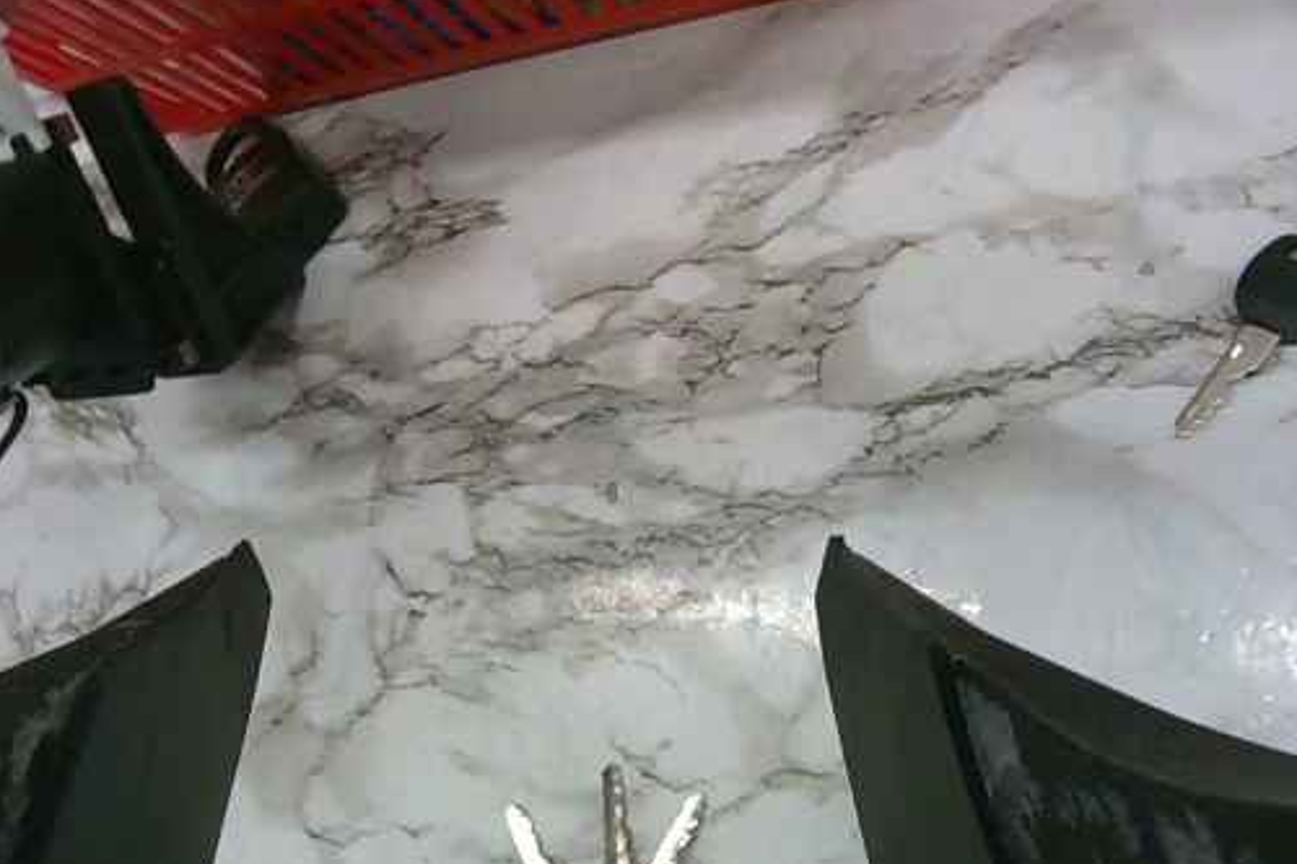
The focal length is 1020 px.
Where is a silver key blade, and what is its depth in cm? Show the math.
Pixel: (1251, 346)
Opposite edges: (1179, 435), (1263, 329)
Size in pixels = √((1263 - 1179)² + (435 - 329)²) = 135 px
Real size ≈ 3.2 cm
Depth = focal length × real size / size in pixels = 1020 × 3.2 / 135 = 24.2 cm
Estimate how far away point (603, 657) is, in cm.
31.6
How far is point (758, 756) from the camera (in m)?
0.284
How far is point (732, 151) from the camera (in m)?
0.338
